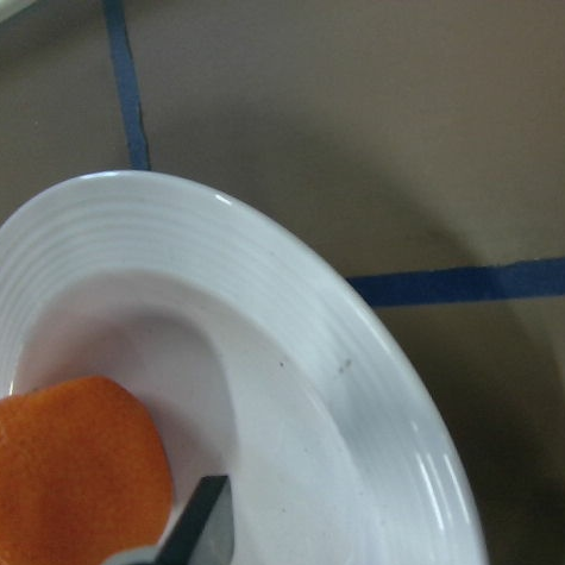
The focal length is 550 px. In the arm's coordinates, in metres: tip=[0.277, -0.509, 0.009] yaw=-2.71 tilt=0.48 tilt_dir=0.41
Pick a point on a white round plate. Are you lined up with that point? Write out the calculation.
White round plate: pixel (145, 280)
Where the gripper would land: (396, 484)
Error right in the image ≈ -0.078 m
Error up in the image ≈ 0.059 m
Image right, in the arm's axes = (cos(yaw), sin(yaw)) = (cos(-2.71), sin(-2.71)) = (-0.908, -0.418)
Image up, in the arm's axes = (-sin(yaw), cos(yaw)) = (0.418, -0.908)
Move = error right × image right + error up × image up = -0.078 × (-0.908, -0.418) + 0.059 × (0.418, -0.908) = (0.095, -0.021) m
Target = tip + move = (0.277, -0.509) + (0.095, -0.021) = (0.372, -0.530) m
Length of the move = √(0.095² + (-0.021)²) = 0.097 m
Lined up (within 0.02 m)? 0.097 ≥ 0.02, so no
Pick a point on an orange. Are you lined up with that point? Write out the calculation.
Orange: pixel (71, 476)
Where the gripper would land: (396, 484)
Error right in the image ≈ -0.090 m
Error up in the image ≈ 0.001 m
Image right, in the arm's axes = (cos(yaw), sin(yaw)) = (cos(-2.71), sin(-2.71)) = (-0.908, -0.418)
Image up, in the arm's axes = (-sin(yaw), cos(yaw)) = (0.418, -0.908)
Move = error right × image right + error up × image up = -0.090 × (-0.908, -0.418) + 0.001 × (0.418, -0.908) = (0.082, 0.037) m
Target = tip + move = (0.277, -0.509) + (0.082, 0.037) = (0.359, -0.472) m
Length of the move = √(0.082² + 0.037²) = 0.090 m
Lined up (within 0.02 m)? 0.090 ≥ 0.02, so no
